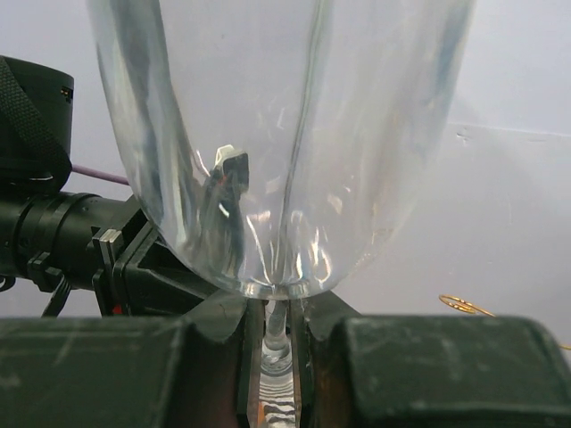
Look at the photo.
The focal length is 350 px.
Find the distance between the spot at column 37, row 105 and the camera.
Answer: 191 millimeters
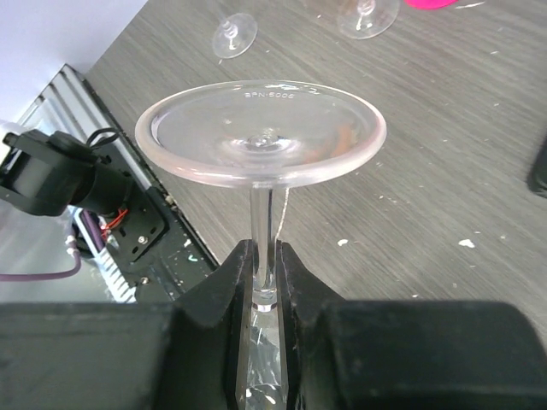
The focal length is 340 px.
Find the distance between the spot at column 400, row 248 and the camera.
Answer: 305 millimeters
